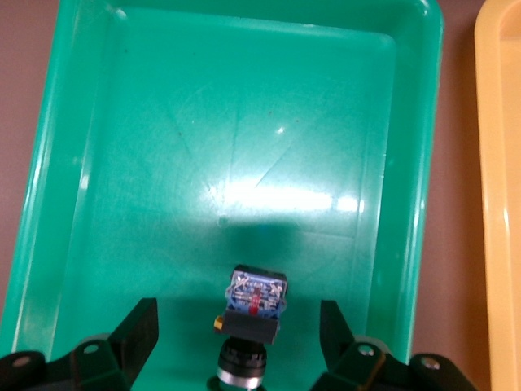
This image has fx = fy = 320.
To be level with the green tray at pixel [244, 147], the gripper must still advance 6.8 cm.
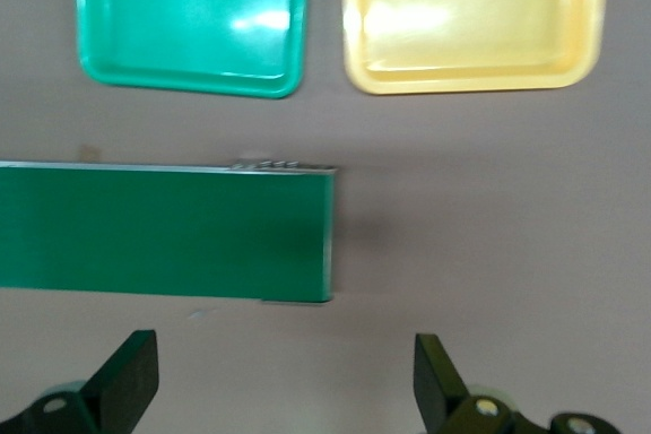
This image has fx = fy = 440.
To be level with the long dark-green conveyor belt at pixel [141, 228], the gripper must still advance 32.7 cm.
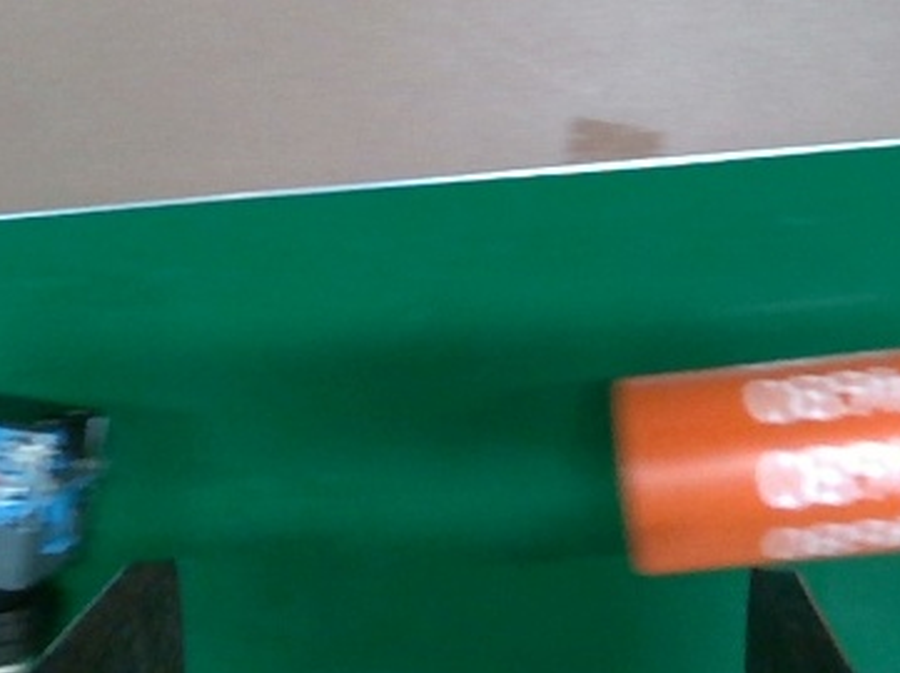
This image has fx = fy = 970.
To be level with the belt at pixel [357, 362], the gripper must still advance 8.2 cm.
